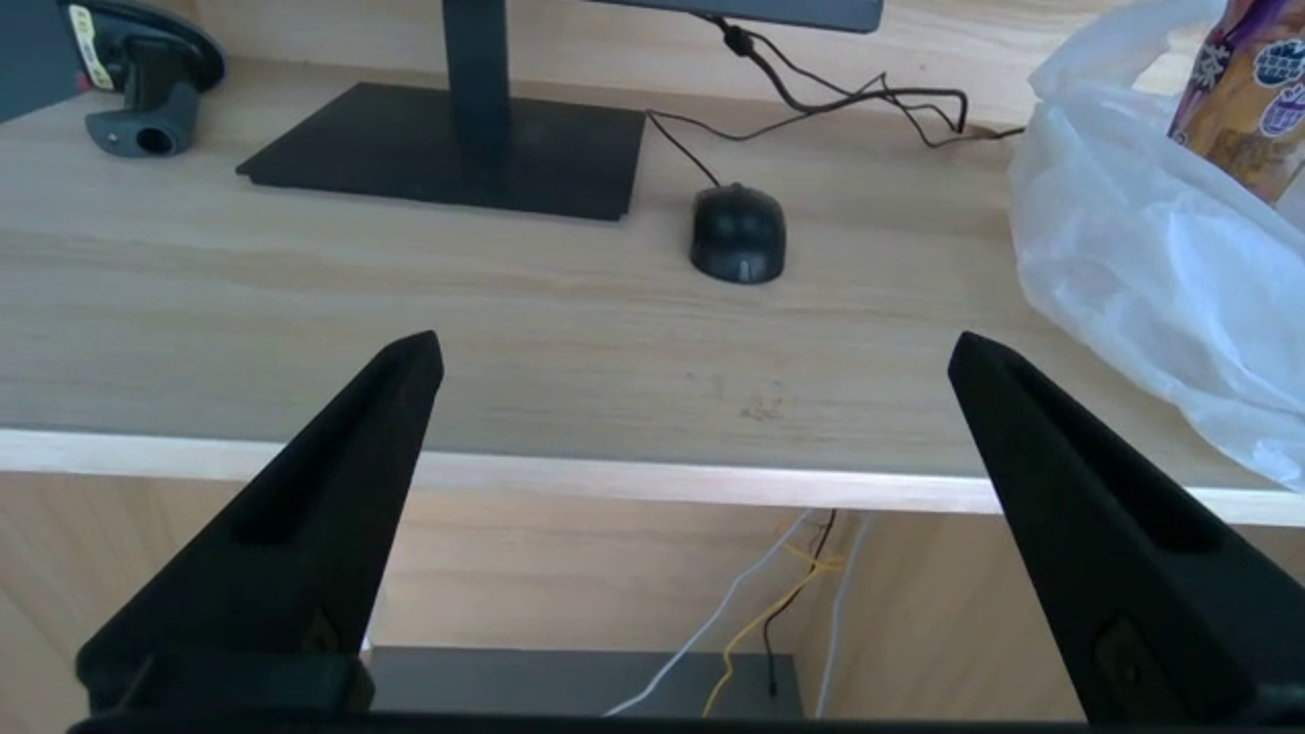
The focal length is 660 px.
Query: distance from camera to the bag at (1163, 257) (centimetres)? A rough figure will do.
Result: 26 centimetres.
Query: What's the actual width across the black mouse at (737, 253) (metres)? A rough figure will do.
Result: 0.05 metres.
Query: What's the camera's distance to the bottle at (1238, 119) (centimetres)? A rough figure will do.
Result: 31 centimetres.
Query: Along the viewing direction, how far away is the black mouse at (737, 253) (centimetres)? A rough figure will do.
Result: 33 centimetres.
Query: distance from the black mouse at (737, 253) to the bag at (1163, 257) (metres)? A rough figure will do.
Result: 0.17 metres.
